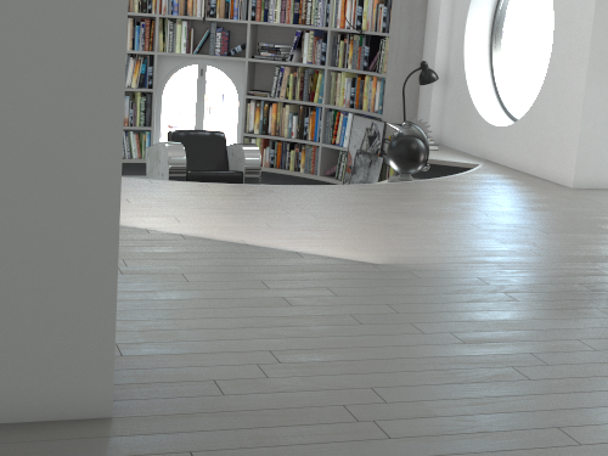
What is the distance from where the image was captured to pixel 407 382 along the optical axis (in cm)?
351

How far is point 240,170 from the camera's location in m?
9.24

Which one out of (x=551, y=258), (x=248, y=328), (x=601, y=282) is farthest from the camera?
(x=551, y=258)

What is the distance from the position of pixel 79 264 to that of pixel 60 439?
1.54ft

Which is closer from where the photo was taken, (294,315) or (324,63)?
(294,315)

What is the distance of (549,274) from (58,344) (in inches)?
113

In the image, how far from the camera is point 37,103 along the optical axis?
9.19 ft

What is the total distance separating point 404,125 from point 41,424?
578 cm

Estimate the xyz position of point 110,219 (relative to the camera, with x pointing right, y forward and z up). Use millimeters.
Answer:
(-526, 2928, 23)

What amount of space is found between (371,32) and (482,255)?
5.16m

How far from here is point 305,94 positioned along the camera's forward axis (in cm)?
1095

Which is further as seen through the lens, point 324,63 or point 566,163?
point 324,63

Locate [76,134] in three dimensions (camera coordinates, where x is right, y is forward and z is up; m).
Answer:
(-0.60, 2.85, 0.25)

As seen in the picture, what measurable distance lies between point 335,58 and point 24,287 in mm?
8097

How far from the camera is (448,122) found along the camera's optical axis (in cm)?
983

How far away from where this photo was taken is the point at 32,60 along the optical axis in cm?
277

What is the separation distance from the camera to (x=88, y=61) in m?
2.82

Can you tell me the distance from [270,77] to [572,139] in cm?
427

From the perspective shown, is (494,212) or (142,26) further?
(142,26)

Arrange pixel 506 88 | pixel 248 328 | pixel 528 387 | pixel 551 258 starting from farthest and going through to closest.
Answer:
pixel 506 88
pixel 551 258
pixel 248 328
pixel 528 387

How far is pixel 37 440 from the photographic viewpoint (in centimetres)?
286

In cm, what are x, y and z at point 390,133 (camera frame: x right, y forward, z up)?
(81, 1009, 89)

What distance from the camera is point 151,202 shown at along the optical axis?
20.4 ft
